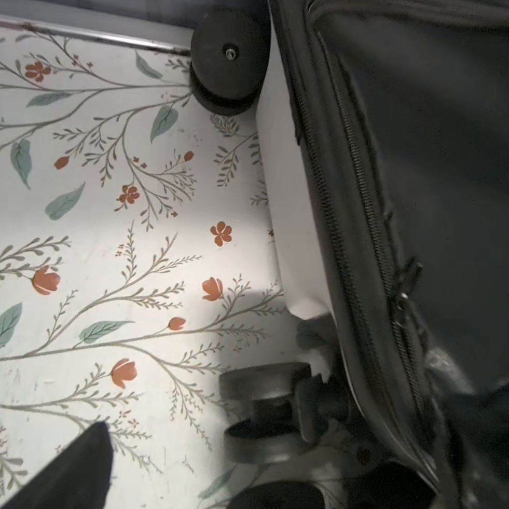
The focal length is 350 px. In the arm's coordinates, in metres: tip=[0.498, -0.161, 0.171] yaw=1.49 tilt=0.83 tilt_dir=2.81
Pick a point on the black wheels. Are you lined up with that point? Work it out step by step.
Black wheels: at (266, 414)
Going straight down, the gripper lands at: (211, 400)
Error right in the picture ≈ 0.026 m
Error up in the picture ≈ -0.005 m
Picture right, in the arm's axes = (cos(yaw), sin(yaw)) = (cos(1.49), sin(1.49)) = (0.081, 0.997)
Picture up, in the arm's axes = (-sin(yaw), cos(yaw)) = (-0.997, 0.081)
Move = error right × picture right + error up × picture up = 0.026 × (0.081, 0.997) + (-0.005) × (-0.997, 0.081) = (0.007, 0.026) m
New position = tip + move = (0.498, -0.161) + (0.007, 0.026) = (0.505, -0.135) m
Length of the move = √(0.007² + 0.026²) = 0.027 m
Lined up (within 0.02 m)? 0.027 ≥ 0.02, so no
